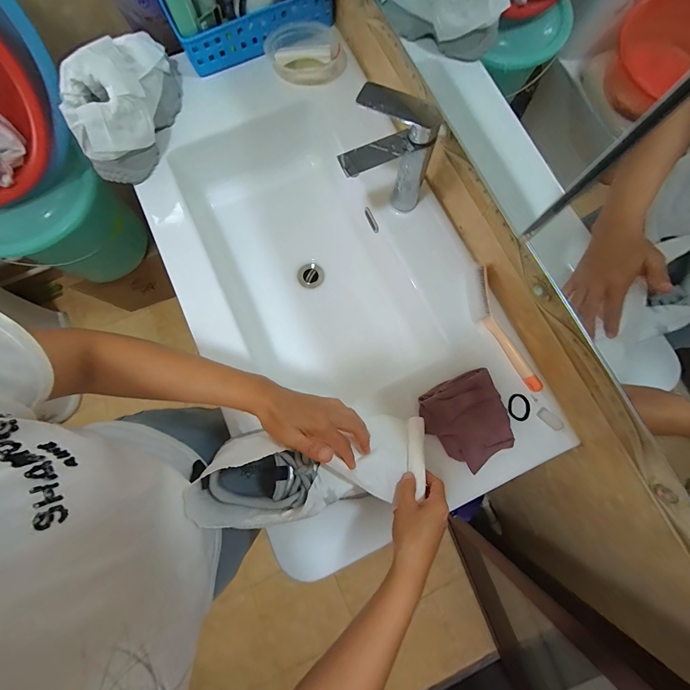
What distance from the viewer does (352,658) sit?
0.306m

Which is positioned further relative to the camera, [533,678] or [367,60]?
[533,678]

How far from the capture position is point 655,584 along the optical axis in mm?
499

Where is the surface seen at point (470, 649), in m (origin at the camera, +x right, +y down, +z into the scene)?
(0.462, 1.119, 1.175)

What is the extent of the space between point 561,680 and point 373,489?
1.492 m

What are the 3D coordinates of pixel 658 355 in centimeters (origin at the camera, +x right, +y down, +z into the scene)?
(45.7, 1.6, 46.6)

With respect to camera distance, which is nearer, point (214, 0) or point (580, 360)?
point (580, 360)

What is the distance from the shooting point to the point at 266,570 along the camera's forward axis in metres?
1.235

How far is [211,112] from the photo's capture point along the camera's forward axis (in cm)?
64.1

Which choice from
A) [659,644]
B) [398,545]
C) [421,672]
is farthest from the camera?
[421,672]

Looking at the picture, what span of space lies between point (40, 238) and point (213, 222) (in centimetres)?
38.0

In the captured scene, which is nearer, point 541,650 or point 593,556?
point 593,556

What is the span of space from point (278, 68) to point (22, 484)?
2.520 ft

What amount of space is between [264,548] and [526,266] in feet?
4.454

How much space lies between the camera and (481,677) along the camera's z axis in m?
1.179

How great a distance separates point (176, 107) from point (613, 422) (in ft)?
3.004

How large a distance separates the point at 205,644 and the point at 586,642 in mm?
1232

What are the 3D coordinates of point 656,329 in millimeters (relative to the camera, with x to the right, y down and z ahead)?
(417, -21, 427)

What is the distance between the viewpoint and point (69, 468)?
0.231 m

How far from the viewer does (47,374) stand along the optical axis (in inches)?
11.15

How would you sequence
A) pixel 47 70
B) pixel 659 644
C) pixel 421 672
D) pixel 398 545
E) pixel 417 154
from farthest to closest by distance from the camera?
pixel 421 672, pixel 47 70, pixel 659 644, pixel 417 154, pixel 398 545

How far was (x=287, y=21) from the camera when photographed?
61.3 centimetres

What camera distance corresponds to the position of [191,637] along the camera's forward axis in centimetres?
28.0
